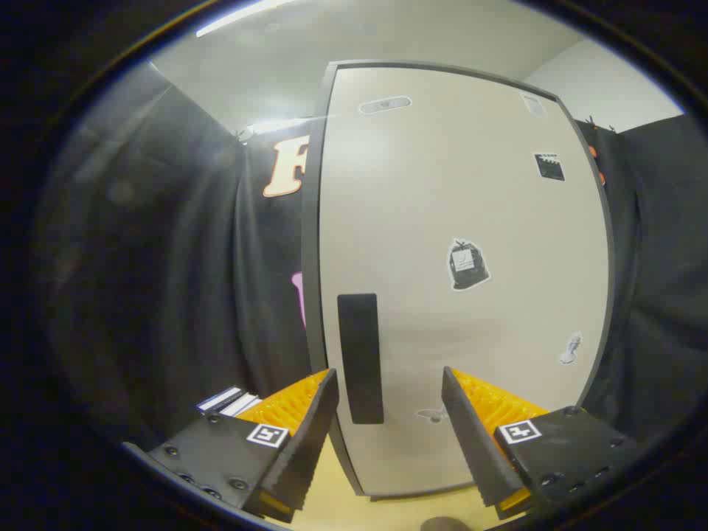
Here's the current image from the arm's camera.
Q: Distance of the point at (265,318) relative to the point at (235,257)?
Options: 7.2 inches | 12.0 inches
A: 12.0 inches
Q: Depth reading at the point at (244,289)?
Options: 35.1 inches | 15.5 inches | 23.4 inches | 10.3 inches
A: 35.1 inches
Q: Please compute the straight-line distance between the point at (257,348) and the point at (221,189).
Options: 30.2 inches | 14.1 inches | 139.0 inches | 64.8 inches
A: 30.2 inches
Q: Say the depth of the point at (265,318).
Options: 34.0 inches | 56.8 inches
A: 34.0 inches
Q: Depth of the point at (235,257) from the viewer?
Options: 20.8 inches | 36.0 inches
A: 36.0 inches
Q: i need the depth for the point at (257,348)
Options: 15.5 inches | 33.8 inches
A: 33.8 inches
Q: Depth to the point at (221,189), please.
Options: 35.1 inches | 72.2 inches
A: 35.1 inches
